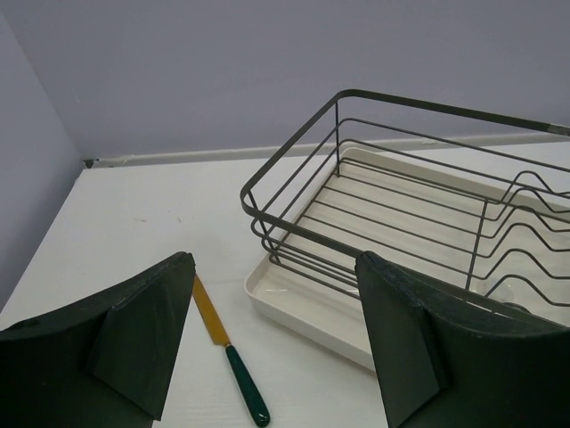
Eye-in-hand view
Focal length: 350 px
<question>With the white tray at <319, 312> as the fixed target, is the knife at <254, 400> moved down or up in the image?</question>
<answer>up</answer>
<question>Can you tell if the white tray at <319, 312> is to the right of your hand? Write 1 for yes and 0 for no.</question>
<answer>1</answer>
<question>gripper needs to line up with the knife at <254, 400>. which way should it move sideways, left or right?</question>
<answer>left</answer>
